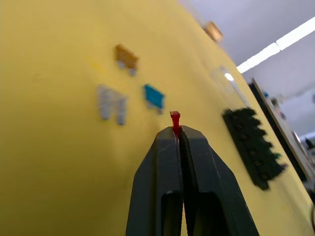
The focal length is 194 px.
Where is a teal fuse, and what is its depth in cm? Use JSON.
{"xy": [153, 97], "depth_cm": 15.9}
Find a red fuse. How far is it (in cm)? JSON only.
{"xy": [174, 118], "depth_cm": 10.4}
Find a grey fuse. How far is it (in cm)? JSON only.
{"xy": [112, 103], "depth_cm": 11.9}
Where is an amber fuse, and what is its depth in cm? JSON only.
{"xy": [126, 57], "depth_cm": 15.8}
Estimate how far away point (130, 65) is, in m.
0.157
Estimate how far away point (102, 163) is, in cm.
9.3
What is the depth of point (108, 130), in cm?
10.7
